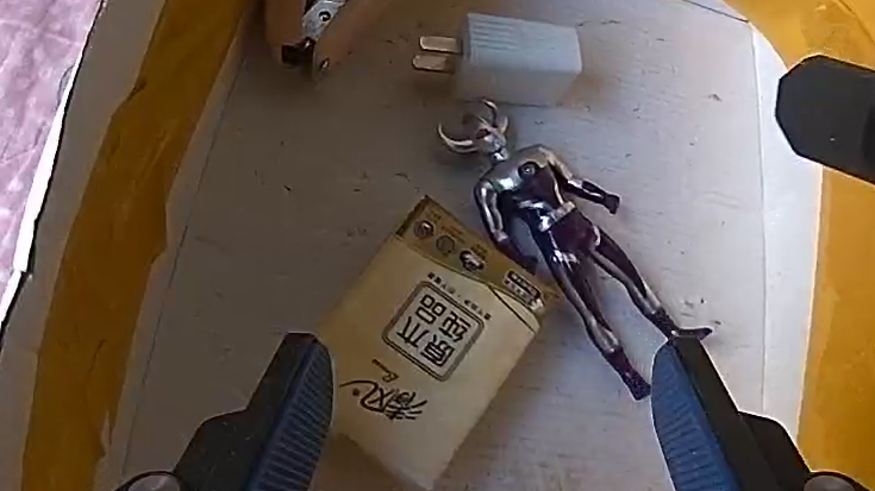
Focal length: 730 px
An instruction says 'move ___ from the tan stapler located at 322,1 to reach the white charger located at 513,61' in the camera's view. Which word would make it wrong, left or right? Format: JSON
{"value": "left"}
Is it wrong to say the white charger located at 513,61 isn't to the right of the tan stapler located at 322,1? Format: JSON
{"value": "yes"}
